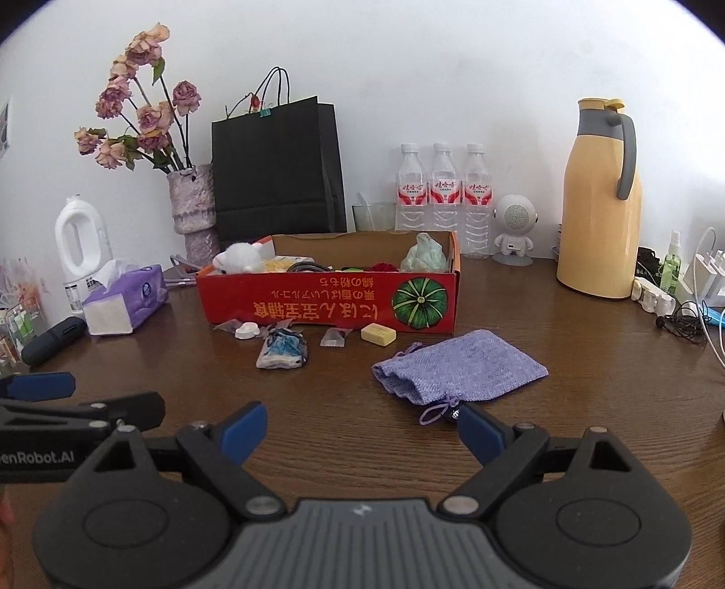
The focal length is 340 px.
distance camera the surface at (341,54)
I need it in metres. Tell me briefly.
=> The depth of the surface at (341,54) is 0.524 metres.
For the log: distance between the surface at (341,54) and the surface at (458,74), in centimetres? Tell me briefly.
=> The 3D distance between the surface at (341,54) and the surface at (458,74) comes to 24.2 centimetres.
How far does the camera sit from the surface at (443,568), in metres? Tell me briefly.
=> Along the camera's viewing axis, the surface at (443,568) is 0.040 metres out.
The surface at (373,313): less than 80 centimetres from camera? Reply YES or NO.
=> YES
